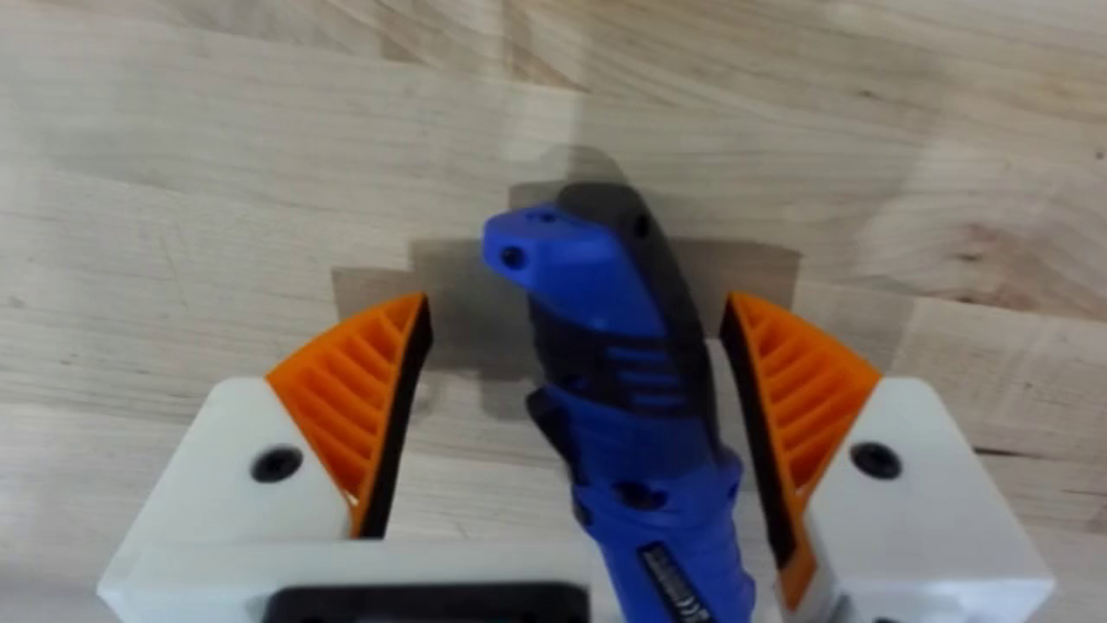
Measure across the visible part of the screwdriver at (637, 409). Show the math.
True span ≈ 5.6 cm
Opposite edges: (546, 436), (713, 387)
Span in pixels = √((713 - 546)² + (436 - 387)²) = 174 px
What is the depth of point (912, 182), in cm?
18.6
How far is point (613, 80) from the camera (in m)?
0.173
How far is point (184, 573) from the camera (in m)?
0.117
